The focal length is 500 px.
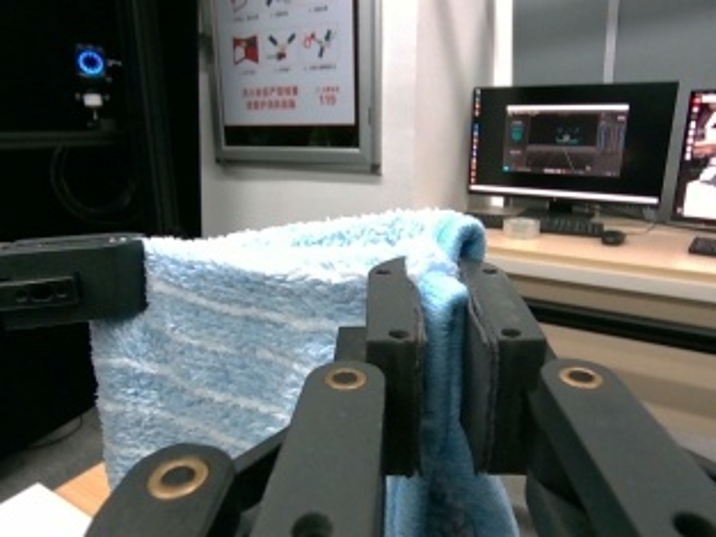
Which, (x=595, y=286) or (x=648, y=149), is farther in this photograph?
(x=648, y=149)

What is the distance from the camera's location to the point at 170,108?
1.455 m

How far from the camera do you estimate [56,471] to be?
155.5cm

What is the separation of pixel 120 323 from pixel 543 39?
1.847 meters

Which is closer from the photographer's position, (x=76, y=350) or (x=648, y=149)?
(x=648, y=149)

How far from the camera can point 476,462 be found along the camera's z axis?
82 millimetres

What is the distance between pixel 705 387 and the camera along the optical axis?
3.665 feet

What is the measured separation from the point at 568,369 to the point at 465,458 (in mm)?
31

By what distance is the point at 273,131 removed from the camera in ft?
5.128

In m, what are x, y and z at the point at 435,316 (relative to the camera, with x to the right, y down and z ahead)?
(0.014, 0.009, 0.091)

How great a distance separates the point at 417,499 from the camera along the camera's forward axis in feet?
0.298

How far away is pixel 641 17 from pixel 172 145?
148.8cm

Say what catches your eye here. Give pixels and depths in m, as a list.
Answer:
- wall poster (296, 71): 1.464 m

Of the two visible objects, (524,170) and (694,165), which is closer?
(694,165)

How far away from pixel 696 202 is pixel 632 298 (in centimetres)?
44.0

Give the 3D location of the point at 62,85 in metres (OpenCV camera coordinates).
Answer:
(-0.776, -0.484, 1.349)

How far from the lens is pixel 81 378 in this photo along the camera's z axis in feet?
5.387

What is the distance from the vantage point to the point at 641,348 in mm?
1179
